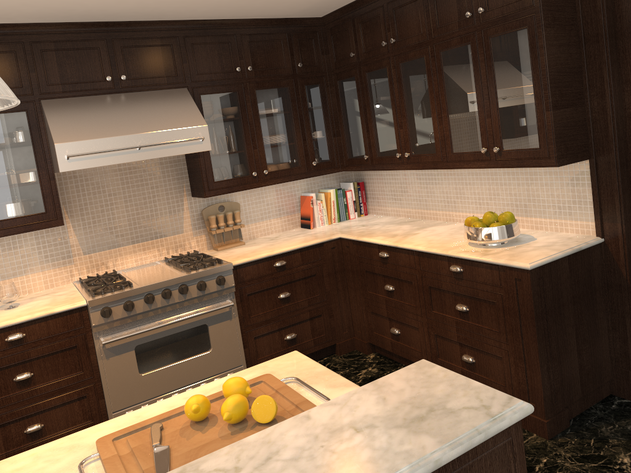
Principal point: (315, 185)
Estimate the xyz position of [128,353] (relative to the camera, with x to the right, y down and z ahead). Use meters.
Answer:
(-1.14, 1.03, 3.32)

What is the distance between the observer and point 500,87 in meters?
3.01

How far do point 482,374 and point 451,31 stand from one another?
201cm

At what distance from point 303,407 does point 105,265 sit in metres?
2.71

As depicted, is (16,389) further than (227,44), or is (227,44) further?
(227,44)

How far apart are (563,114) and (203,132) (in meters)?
2.16

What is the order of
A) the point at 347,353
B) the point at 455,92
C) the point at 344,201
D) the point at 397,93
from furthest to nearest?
the point at 344,201 > the point at 347,353 > the point at 397,93 > the point at 455,92

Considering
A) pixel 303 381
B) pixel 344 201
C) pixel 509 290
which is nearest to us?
pixel 303 381

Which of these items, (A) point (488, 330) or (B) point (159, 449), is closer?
(B) point (159, 449)

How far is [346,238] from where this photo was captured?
4026 mm

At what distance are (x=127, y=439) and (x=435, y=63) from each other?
8.89 feet

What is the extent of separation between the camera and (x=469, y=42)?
10.3ft

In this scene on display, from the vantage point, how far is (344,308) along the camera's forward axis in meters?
4.14

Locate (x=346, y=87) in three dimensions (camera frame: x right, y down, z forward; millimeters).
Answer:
(239, -764, 4266)

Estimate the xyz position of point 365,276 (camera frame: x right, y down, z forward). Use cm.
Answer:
(36, 66, 394)

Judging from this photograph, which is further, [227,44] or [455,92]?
[227,44]

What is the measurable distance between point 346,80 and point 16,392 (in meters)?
2.99

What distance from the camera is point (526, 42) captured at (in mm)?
2822

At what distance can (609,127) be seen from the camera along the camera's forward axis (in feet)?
9.27

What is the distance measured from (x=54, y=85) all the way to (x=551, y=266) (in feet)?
10.1

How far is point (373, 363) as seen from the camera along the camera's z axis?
12.8 feet

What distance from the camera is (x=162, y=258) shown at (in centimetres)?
404

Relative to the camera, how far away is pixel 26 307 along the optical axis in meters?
3.23
